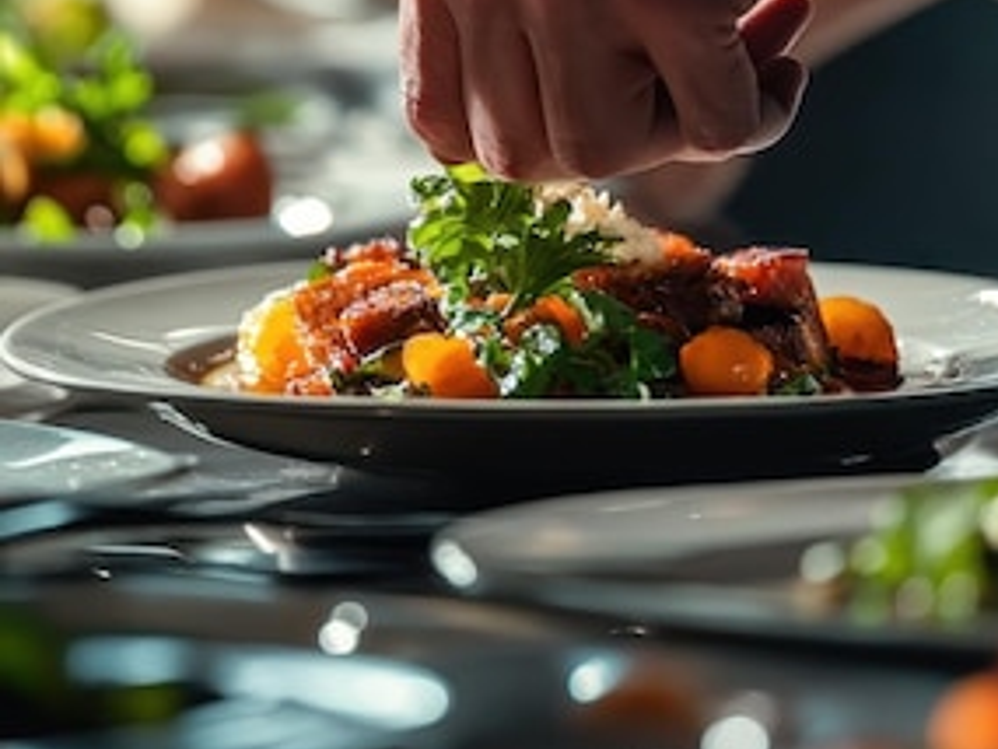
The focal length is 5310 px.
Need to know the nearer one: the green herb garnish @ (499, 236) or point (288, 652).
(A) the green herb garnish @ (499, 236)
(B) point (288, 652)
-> B
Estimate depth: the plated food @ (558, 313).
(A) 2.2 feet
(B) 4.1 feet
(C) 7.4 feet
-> B
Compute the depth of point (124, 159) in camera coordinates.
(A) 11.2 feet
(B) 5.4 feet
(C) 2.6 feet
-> B
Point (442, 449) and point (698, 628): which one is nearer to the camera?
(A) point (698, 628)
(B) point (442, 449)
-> A
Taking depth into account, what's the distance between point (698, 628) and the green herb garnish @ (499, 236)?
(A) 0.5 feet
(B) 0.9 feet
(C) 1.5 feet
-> B
